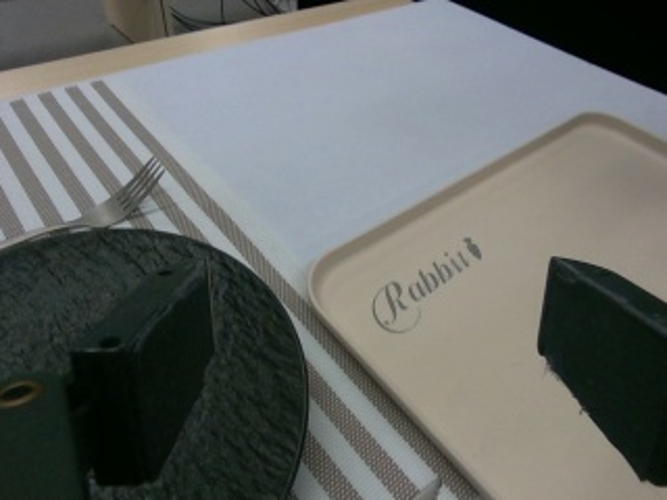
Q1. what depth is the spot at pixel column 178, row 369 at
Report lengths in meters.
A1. About 0.077 meters.

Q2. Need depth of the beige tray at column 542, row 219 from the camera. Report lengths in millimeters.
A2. About 341 millimeters.

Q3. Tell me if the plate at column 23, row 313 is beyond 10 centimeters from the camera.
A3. Yes.

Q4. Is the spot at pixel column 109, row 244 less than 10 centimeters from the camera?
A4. No.

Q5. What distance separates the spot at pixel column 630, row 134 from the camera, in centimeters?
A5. About 42.9 centimeters.

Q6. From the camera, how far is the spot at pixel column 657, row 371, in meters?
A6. About 0.068 meters.

